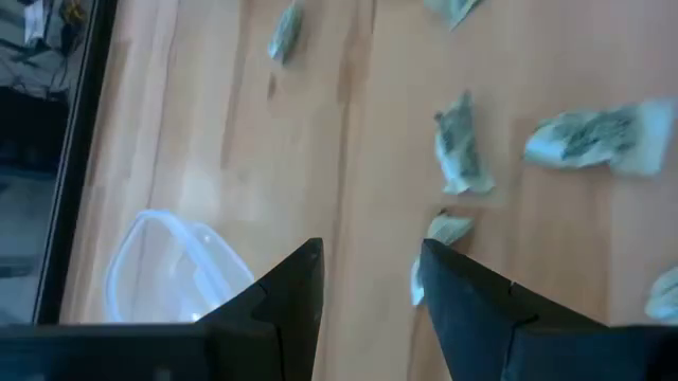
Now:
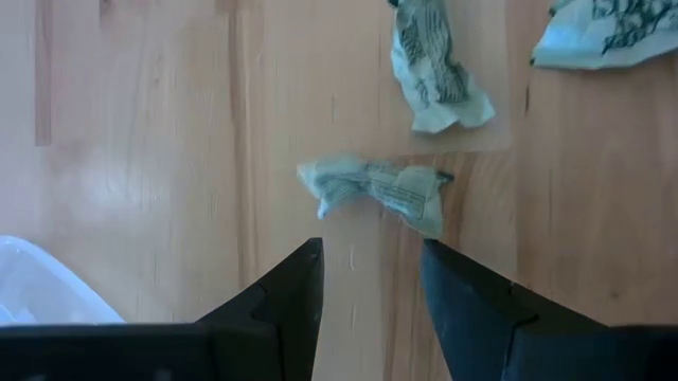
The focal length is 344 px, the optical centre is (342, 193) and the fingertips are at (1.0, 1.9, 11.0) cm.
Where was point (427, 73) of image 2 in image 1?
[455, 158]
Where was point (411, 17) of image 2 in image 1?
[448, 127]
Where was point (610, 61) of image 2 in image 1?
[567, 164]
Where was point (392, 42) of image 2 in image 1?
[435, 140]
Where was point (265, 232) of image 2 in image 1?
[350, 242]
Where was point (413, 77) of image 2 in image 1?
[447, 160]
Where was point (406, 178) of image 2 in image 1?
[436, 218]
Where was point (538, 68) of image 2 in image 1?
[528, 163]
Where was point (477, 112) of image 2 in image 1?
[482, 184]
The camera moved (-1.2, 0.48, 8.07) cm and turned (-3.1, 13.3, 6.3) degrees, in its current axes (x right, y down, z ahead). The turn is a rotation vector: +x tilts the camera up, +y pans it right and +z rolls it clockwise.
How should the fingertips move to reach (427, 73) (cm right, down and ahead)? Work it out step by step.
Same point in image 1: (455, 158)
Lens distortion: small
Corrected for the turn = (455, 158) rotated by (3.1, -13.3, -6.3) degrees = (367, 134)
Parallax in y = 134 − 73 = 61 px
Pixels from centre = 134 − 193 = -59 px
Depth = (focal length × move down − pixels from centre × move ahead) / parallax = (344 × 0.48 − (-59) × 8.07) / 61 = (165.12 − (-476.13)) / 61 = 641.25 / 61 = 10.5 cm
Right of the camera = (x − centre x) × depth / focal length = (427 − 342) × 10.5 / 344 = 2.6 cm
Down from the camera = (y − centre y) × depth / focal length = (73 − 193) × 10.5 / 344 = -3.7 cm
Offset = (right, down, depth) − fingertips = (2.6, -3.7, 10.5) − (1.0, 1.9, 11.0) = (1.6, -5.6, -0.5) cm
Is that point where the fingertips would close? no
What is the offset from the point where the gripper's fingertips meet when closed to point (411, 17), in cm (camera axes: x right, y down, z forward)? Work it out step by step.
Same point in image 1: (448, 127)
Lens distortion: small
Corrected for the turn = (448, 127) rotated by (3.1, -13.3, -6.3) degrees = (357, 104)
Parallax in y = 104 − 17 = 87 px
Pixels from centre = 104 − 193 = -89 px
Depth = (focal length × move down − pixels from centre × move ahead) / parallax = (344 × 0.48 − (-89) × 8.07) / 87 = (165.12 − (-718.23)) / 87 = 883.35 / 87 = 10.2 cm
Right of the camera = (x − centre x) × depth / focal length = (411 − 342) × 10.2 / 344 = 2.0 cm
Down from the camera = (y − centre y) × depth / focal length = (17 − 193) × 10.2 / 344 = -5.2 cm
Offset = (right, down, depth) − fingertips = (2.0, -5.2, 10.2) − (1.0, 1.9, 11.0) = (1.0, -7.1, -0.8) cm
Is that point where the fingertips would close? no
